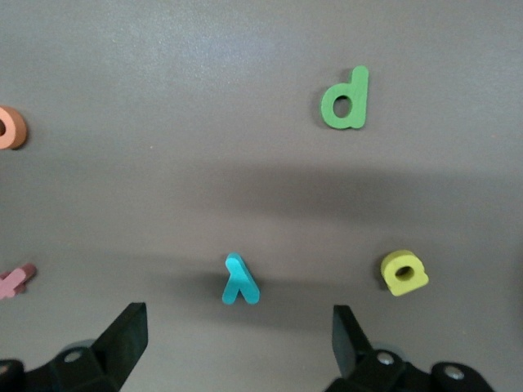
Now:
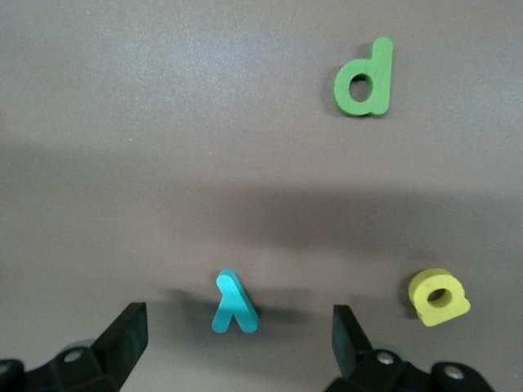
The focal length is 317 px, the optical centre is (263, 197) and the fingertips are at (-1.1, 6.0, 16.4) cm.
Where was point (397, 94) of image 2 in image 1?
[372, 111]
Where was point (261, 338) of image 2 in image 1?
[262, 306]
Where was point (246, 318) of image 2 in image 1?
[250, 292]
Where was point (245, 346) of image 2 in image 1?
[249, 311]
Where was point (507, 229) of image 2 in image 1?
[458, 217]
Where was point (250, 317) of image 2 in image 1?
[253, 290]
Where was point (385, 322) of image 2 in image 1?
[362, 295]
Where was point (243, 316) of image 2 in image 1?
[247, 290]
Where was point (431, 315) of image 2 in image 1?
[398, 287]
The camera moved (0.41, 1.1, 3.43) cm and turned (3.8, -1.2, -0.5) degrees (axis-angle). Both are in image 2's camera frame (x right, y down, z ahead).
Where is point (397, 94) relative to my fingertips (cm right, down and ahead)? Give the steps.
Same point in image 1: (372, 111)
Lens distortion: small
Corrected for the turn = (372, 111) rotated by (-3.8, 1.2, 0.5) degrees = (378, 134)
Parallax in y = 134 - 94 = 40 px
Pixels from centre = 134 - 197 = -63 px
Depth = (focal length × move down - pixels from centre × move ahead) / parallax = (317 × 1.1 - (-63) × 3.43) / 40 = (348.7 - (-216.09)) / 40 = 564.79 / 40 = 14.1 cm
Right of the camera = (x - centre x) × depth / focal length = (397 - 263) × 14.1 / 317 = 6.0 cm
Down from the camera = (y - centre y) × depth / focal length = (94 - 197) × 14.1 / 317 = -4.6 cm
Offset = (right, down, depth) - fingertips = (6.0, -4.6, 14.1) - (-1.1, 6.0, 16.4) = (7.1, -10.6, -2.3) cm
Between the fingers? no
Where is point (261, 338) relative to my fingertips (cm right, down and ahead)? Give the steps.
Same point in image 1: (262, 306)
Lens distortion: small
Corrected for the turn = (262, 306) rotated by (-3.8, 1.2, 0.5) degrees = (268, 330)
Parallax in y = 330 - 338 = -8 px, too small to triangulate
Estimated depth ≈ 17.2 cm
Right of the camera = (x - centre x) × depth / focal length = (261 - 263) × 17.2 / 317 = -0.1 cm
Down from the camera = (y - centre y) × depth / focal length = (338 - 197) × 17.2 / 317 = 7.7 cm
Offset = (right, down, depth) - fingertips = (-0.1, 7.7, 17.2) - (-1.1, 6.0, 16.4) = (1.0, 1.7, 0.8) cm
Between the fingers? no
